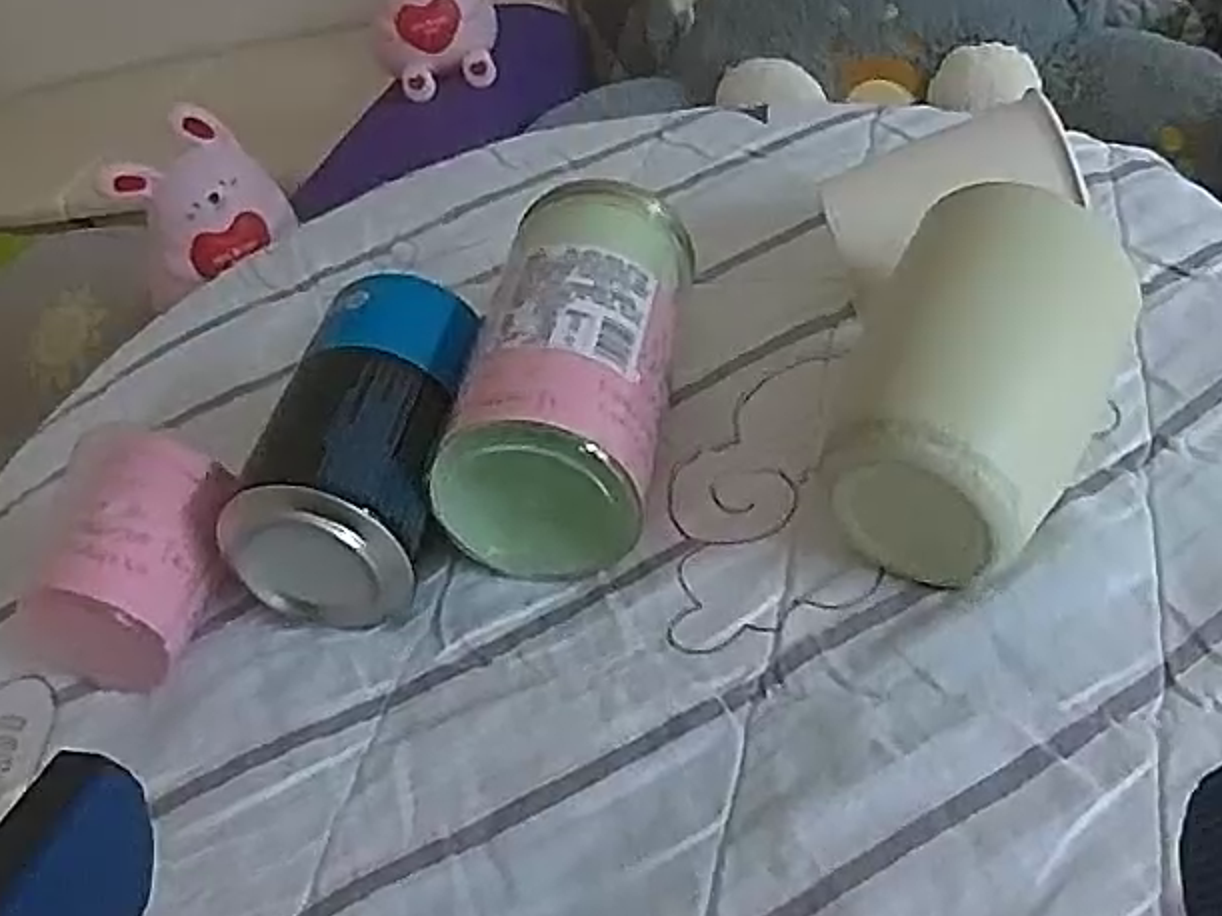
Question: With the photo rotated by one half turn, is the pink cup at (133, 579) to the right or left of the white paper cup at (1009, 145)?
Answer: Right

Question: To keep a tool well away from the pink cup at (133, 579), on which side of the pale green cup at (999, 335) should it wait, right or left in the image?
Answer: Right

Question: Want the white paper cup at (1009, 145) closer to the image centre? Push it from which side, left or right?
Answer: Right

